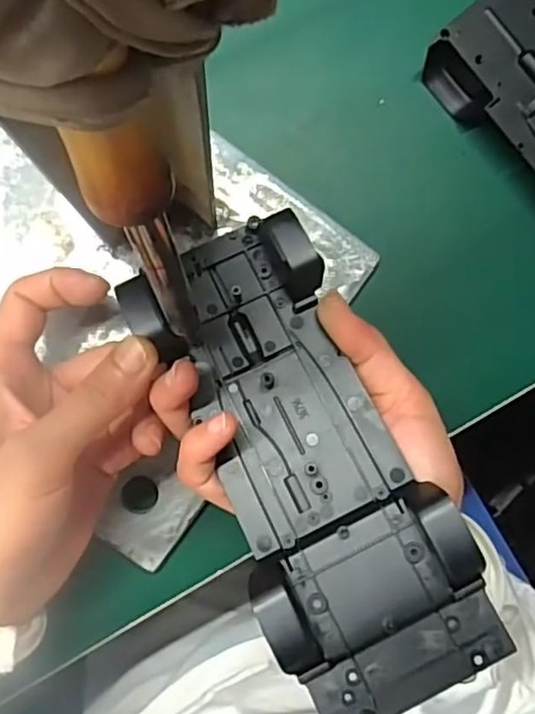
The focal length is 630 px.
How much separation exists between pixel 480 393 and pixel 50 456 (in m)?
0.217

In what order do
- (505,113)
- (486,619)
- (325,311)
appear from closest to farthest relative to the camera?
(486,619), (325,311), (505,113)

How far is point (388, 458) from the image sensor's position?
245 mm

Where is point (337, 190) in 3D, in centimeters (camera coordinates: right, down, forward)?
(3.7, -8.9, 33.0)

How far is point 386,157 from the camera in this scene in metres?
0.332

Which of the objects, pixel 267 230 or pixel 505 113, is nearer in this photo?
pixel 267 230

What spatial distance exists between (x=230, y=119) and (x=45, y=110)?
0.711ft

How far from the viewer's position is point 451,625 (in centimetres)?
22.5

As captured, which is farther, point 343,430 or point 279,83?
point 279,83

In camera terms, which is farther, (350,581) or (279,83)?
(279,83)

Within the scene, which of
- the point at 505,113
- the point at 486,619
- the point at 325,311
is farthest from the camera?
the point at 505,113

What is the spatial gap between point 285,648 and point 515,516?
0.835 m

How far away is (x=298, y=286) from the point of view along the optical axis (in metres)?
0.261

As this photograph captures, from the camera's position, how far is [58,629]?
19.84 inches

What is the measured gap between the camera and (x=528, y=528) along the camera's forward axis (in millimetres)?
948

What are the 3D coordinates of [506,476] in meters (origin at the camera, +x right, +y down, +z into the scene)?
(0.364, 0.181, 0.956)

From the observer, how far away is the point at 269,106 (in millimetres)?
326

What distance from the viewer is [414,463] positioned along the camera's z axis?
0.244 meters

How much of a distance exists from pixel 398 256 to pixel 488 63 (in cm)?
10.7

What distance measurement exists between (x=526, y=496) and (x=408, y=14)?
31.55 inches

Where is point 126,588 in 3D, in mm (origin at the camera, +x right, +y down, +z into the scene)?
(-116, 191, 528)

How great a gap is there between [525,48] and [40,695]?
0.562 metres

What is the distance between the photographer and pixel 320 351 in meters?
0.259
